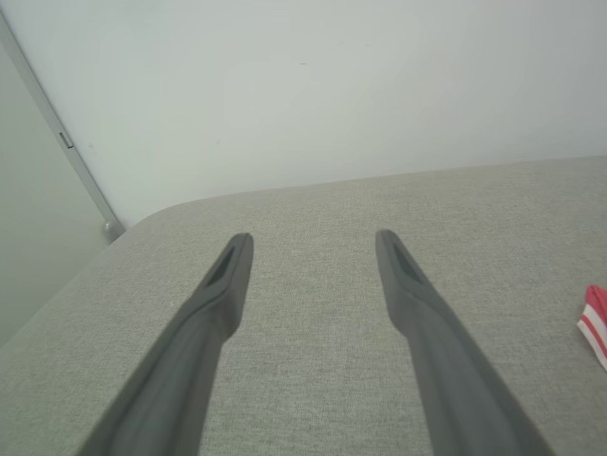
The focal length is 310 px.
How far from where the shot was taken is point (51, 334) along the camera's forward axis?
1.037 ft

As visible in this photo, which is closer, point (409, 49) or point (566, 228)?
point (566, 228)

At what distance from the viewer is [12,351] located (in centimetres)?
31.3

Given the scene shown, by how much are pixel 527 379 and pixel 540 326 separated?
0.138ft

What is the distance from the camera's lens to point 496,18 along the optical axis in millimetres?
460

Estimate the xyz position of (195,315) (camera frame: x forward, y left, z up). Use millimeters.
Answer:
(76, 25, -21)

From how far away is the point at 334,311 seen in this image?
24.6cm

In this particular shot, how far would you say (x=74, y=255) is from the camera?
0.744 meters

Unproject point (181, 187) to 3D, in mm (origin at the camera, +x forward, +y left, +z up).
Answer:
(764, 290, 99)

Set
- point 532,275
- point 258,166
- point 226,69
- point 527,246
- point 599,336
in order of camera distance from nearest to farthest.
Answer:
1. point 599,336
2. point 532,275
3. point 527,246
4. point 226,69
5. point 258,166

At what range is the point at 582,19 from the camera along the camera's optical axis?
0.436 m

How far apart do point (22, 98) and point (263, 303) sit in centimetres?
73.0

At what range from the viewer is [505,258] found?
0.819ft

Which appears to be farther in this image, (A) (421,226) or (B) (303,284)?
(A) (421,226)

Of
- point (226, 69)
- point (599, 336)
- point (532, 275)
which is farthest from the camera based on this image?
point (226, 69)

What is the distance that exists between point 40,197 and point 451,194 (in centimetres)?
79.7

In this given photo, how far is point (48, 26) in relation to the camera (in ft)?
1.976

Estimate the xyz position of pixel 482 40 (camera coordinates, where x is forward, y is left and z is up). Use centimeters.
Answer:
(48.1, -30.3, 31.8)

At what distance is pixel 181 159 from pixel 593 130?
2.783 feet

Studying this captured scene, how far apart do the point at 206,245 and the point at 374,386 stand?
25.9 cm

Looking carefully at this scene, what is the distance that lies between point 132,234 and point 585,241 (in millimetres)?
552

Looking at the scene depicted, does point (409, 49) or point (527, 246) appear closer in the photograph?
point (527, 246)

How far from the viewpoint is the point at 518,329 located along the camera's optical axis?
197 millimetres
